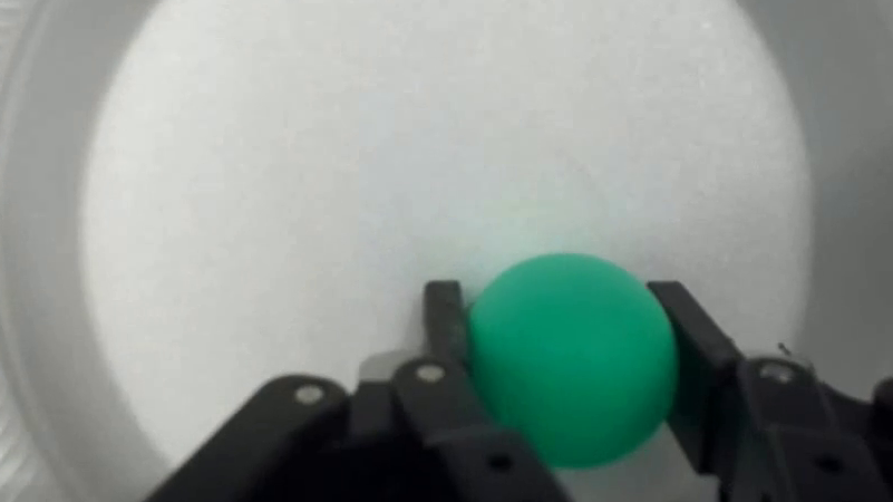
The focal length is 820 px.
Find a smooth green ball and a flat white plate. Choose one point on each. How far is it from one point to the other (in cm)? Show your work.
Smooth green ball: at (573, 359), depth ≈ 13.6 cm
Flat white plate: at (307, 80), depth ≈ 17.3 cm
Difference in the image plane ≈ 7.2 cm
Depth difference = 17.3 - 13.6 = 3.7 cm
Distance = √(difference in the image plane² + depth difference²) = √(7.2² + 3.7²) = 8.1 cm
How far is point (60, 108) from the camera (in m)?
0.169
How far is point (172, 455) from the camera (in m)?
0.177
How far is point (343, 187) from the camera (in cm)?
17.4
